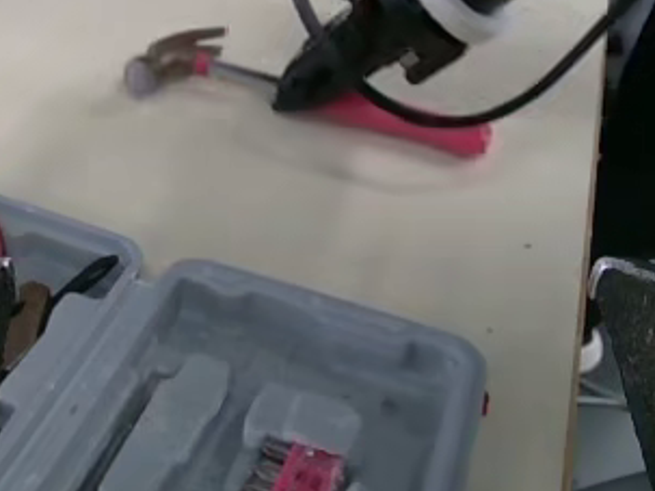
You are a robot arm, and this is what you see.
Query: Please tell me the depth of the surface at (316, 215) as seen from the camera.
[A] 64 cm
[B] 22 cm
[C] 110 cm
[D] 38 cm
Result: D
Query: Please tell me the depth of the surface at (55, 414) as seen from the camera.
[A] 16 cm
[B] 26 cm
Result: B
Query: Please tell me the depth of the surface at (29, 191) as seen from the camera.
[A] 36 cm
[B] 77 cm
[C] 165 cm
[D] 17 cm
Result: A
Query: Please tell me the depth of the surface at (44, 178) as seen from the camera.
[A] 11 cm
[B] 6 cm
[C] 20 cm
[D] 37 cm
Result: D
